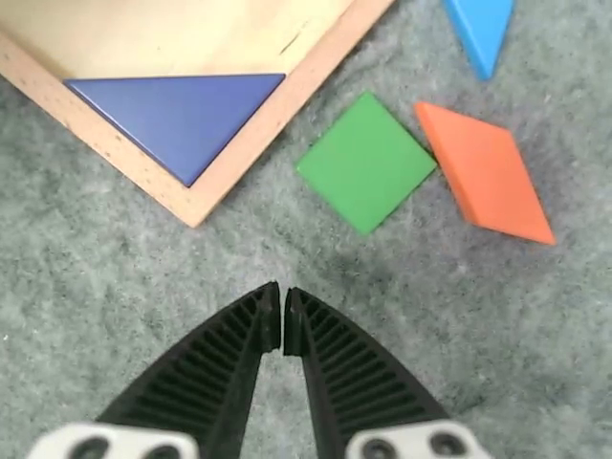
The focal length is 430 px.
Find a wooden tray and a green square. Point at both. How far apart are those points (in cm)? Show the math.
Wooden tray: pixel (259, 129), depth ≈ 14.3 cm
Green square: pixel (365, 163), depth ≈ 14.8 cm
Difference in the image plane ≈ 3.7 cm
Depth difference = 14.8 - 14.3 = 0.5 cm
Total distance = sqrt(difference in the image plane^2 + depth difference^2) = sqrt(3.7^2 + 0.5^2) = 3.7 cm
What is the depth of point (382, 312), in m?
0.167
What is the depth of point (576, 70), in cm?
16.3
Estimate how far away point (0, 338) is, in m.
0.150
